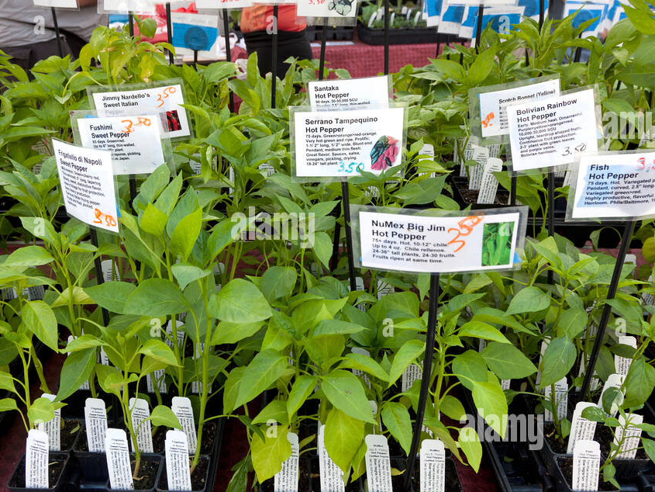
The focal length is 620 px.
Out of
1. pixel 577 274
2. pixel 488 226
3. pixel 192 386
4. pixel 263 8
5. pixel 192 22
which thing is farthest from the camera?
pixel 263 8

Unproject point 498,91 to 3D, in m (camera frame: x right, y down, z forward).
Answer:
(0.33, -0.30, 1.26)

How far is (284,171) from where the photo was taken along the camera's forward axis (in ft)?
4.32

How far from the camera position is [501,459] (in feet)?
4.08

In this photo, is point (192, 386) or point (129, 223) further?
point (192, 386)

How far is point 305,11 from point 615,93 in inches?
34.5

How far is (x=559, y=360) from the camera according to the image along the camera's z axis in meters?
1.09

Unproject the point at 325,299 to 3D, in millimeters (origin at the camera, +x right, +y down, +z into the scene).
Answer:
(-5, 86, 1004)

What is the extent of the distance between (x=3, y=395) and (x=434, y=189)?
104 cm

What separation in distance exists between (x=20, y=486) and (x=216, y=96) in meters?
1.15

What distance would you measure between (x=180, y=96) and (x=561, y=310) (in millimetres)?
865

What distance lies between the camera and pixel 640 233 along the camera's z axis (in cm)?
151

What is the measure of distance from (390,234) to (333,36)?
10.4ft

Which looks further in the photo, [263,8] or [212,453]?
[263,8]

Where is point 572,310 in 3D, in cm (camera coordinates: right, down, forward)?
(43, 11, 114)

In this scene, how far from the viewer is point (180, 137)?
1.52 metres

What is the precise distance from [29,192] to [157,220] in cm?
35

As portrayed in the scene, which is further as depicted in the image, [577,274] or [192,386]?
[192,386]

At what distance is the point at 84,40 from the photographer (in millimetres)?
2572

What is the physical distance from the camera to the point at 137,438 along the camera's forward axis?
3.65 ft

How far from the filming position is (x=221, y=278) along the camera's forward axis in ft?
4.16

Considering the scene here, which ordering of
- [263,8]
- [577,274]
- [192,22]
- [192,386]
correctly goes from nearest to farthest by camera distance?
[577,274] < [192,386] < [192,22] < [263,8]

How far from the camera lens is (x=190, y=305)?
978mm
